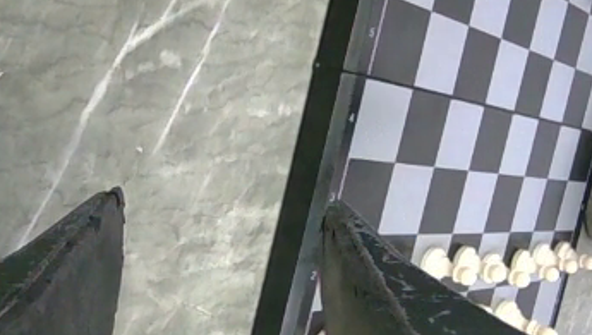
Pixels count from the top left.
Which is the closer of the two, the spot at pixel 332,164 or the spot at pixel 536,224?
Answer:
The spot at pixel 332,164.
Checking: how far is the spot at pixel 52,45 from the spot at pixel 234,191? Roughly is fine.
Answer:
94 mm.
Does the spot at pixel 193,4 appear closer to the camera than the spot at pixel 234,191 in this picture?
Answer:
Yes.
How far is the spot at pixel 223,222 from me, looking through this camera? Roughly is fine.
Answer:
274 mm.
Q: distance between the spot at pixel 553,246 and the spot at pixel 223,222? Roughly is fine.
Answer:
270 mm.
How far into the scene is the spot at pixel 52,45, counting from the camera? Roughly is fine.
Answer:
204 mm.
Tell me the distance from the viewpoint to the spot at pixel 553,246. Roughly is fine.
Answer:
469 mm.
